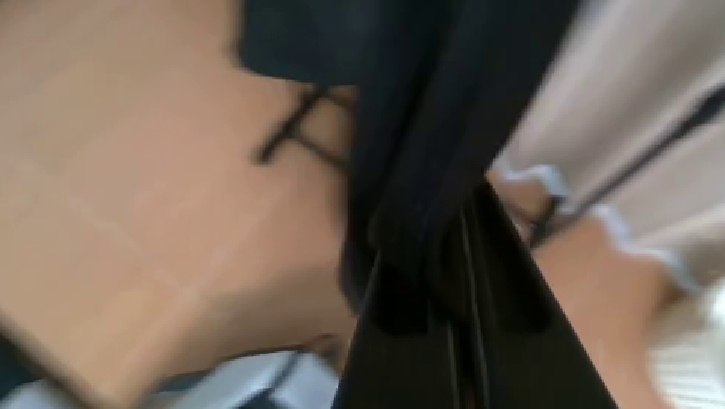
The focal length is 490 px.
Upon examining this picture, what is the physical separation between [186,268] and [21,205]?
44.8 centimetres

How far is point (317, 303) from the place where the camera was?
1296 millimetres

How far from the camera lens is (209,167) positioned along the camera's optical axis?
142.8 cm

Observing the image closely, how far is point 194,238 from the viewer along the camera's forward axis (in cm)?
135.0

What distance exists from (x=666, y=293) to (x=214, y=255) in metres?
1.239

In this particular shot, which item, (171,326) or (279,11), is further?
(171,326)

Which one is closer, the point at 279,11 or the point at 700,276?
the point at 279,11

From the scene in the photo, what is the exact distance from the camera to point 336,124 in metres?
1.478

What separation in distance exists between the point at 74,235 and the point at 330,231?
64.5 centimetres

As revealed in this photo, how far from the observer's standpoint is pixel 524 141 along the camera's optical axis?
3.868ft

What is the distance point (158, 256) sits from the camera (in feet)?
4.343

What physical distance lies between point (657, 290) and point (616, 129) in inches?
25.36

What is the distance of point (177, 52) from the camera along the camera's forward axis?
1.564 m

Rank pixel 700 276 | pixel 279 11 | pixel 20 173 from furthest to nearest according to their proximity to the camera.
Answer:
pixel 20 173
pixel 700 276
pixel 279 11

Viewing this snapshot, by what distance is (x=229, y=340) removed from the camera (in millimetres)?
1263

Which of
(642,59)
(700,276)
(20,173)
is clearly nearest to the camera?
(642,59)

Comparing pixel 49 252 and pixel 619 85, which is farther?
pixel 49 252

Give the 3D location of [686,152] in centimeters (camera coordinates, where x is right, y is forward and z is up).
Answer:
(64.4, 92.4, 10.4)

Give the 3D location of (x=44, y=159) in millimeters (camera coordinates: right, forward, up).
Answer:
(-841, 1387, 120)

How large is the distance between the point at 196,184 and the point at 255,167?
0.538 ft

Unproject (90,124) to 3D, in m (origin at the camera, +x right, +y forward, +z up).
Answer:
(-0.756, 1.446, 0.224)

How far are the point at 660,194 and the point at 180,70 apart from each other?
4.460ft

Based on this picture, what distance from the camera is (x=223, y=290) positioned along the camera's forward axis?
1307 millimetres
